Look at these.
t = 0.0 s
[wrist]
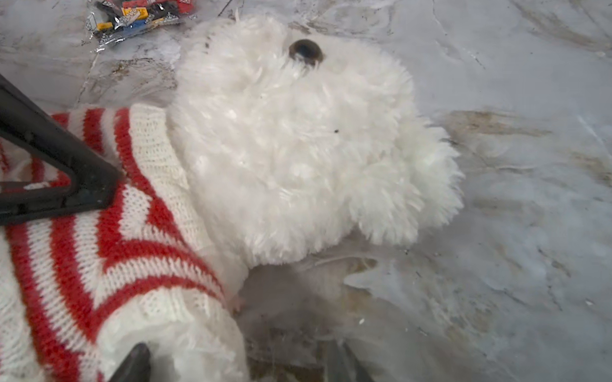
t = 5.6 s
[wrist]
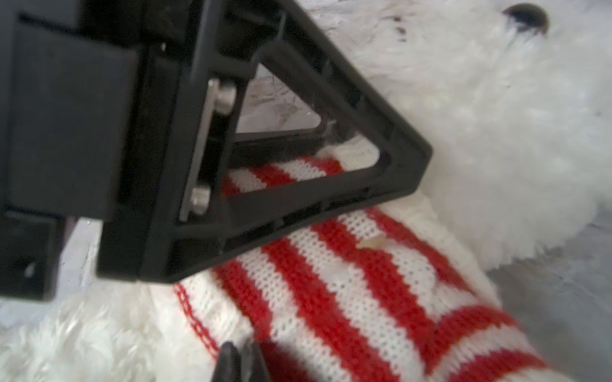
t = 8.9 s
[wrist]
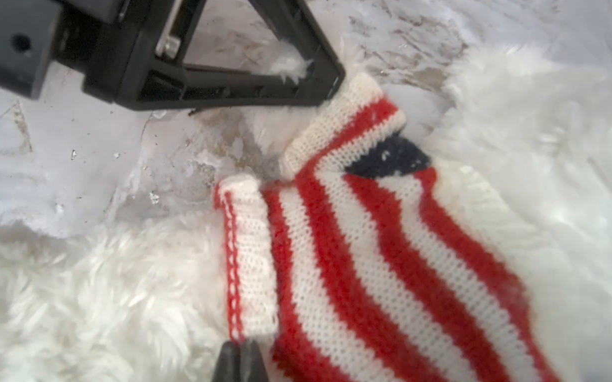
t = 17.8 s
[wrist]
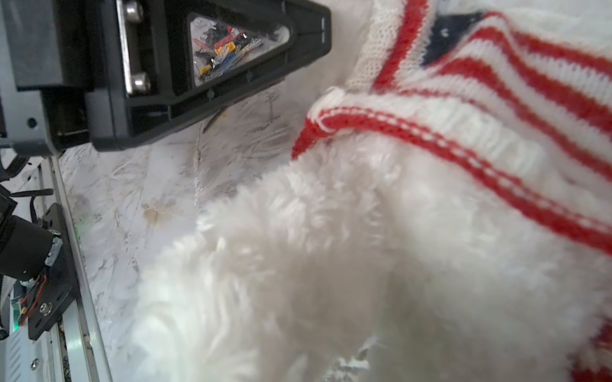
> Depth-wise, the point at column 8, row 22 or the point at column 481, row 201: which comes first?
Closer: the point at column 8, row 22
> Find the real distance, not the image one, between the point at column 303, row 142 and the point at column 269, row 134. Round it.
19 centimetres or so.
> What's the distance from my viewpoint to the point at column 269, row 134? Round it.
The depth is 32 centimetres.
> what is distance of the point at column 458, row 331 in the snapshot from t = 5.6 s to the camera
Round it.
Around 10 centimetres.
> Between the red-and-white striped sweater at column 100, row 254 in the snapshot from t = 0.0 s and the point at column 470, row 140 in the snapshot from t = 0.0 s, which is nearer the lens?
The red-and-white striped sweater at column 100, row 254 in the snapshot from t = 0.0 s.
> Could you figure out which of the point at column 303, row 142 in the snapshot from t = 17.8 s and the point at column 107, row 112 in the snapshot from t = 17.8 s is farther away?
Probably the point at column 303, row 142 in the snapshot from t = 17.8 s.
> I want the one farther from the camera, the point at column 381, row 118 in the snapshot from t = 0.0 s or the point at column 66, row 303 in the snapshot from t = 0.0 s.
The point at column 381, row 118 in the snapshot from t = 0.0 s is the more distant one.
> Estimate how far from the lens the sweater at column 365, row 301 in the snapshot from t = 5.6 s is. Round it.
9 centimetres.
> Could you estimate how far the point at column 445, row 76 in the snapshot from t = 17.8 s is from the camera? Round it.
About 14 centimetres from the camera.
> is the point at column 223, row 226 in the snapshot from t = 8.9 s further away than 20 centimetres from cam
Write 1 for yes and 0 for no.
0
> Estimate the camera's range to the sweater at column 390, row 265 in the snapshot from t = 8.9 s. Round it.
It's roughly 11 centimetres from the lens.
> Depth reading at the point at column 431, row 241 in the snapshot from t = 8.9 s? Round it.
Looks like 12 centimetres.
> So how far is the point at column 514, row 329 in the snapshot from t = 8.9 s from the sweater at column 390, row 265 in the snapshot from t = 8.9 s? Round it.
Looks like 4 centimetres.
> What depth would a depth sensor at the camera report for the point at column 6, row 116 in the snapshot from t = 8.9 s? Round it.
I'd estimate 17 centimetres.
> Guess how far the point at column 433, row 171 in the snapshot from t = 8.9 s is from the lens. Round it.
Maybe 13 centimetres.
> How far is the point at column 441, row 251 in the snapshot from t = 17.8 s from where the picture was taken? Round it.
That's 12 centimetres.
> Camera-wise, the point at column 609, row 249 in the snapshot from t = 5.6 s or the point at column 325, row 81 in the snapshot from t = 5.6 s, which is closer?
The point at column 325, row 81 in the snapshot from t = 5.6 s is the nearer one.
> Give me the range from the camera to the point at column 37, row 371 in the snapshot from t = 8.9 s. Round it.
Roughly 8 centimetres from the viewpoint.
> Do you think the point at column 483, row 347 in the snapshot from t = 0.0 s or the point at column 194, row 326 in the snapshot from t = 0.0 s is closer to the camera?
The closer one is the point at column 194, row 326 in the snapshot from t = 0.0 s.
